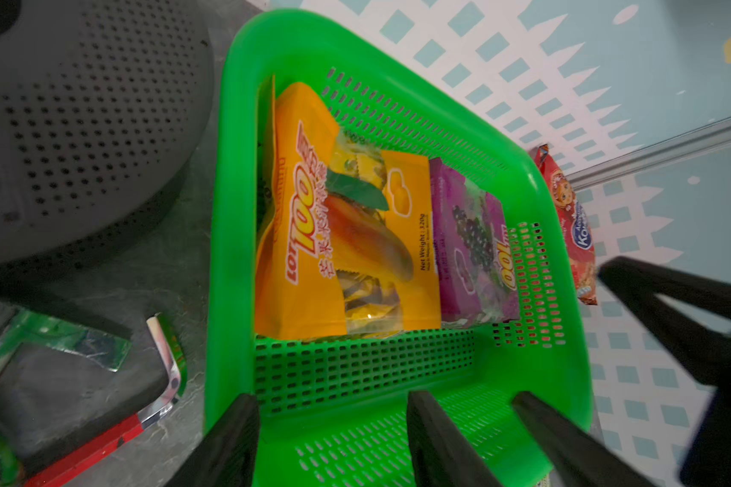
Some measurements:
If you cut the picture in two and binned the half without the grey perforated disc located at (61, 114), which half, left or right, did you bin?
right
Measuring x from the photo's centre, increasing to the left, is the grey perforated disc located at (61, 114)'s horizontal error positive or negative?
positive
